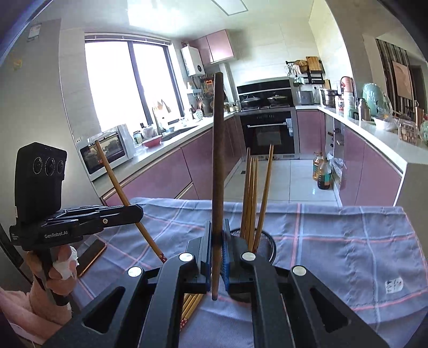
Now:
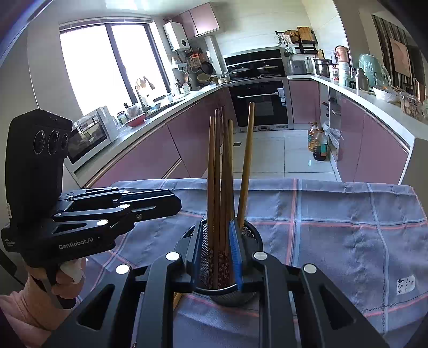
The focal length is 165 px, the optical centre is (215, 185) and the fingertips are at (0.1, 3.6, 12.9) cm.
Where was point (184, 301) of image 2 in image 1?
[206, 299]
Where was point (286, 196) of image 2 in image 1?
[291, 218]
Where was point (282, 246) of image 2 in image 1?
[287, 255]
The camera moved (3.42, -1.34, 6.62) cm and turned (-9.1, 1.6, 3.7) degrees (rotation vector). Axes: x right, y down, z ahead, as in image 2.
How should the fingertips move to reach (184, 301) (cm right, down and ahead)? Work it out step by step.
Same point in image 1: (206, 299)
Lens distortion: significant, but it mostly cancels in the depth
Without the rotation = (206, 299) rotated by (9.1, -1.6, -3.7) degrees = (208, 264)
Disparity in y = 264 - 301 = -37 px
Pixels from centre = 264 - 185 = 79 px
Depth = (focal length * move down - pixels from centre * move ahead) / disparity = (165 * (-1.34) - 79 * 6.62) / (-37) = (-221.1 - 522.98) / (-37) = -744.08 / (-37) = 20.1 cm
Right of the camera ~ -4.6 cm
Down from the camera ~ 17.7 cm
Offset = (right, down, depth) - fingertips = (-4.6, 17.7, 20.1) - (0.1, 3.6, 12.9) = (-4.7, 14.1, 7.2) cm
Between the fingers? no
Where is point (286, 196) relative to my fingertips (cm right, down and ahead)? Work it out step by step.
Same point in image 1: (291, 218)
Lens distortion: too large to triangulate
Depth by eye ~ 28.3 cm
Right of the camera ~ 13.2 cm
Down from the camera ~ 2.1 cm
Offset = (right, down, depth) - fingertips = (13.2, 2.1, 28.3) - (0.1, 3.6, 12.9) = (13.1, -1.5, 15.4) cm
Between the fingers? no
